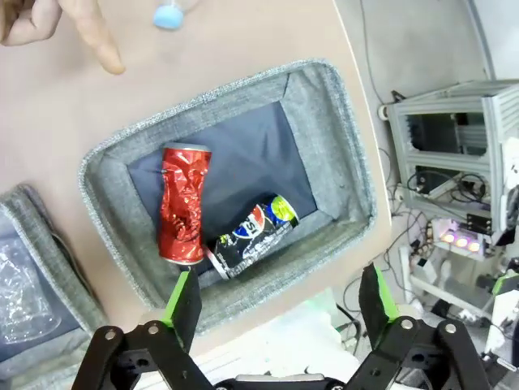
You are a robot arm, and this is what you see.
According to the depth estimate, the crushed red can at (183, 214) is 0.29 meters from the camera.
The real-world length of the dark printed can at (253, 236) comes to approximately 0.11 meters.
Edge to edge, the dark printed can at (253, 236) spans 0.05 meters.
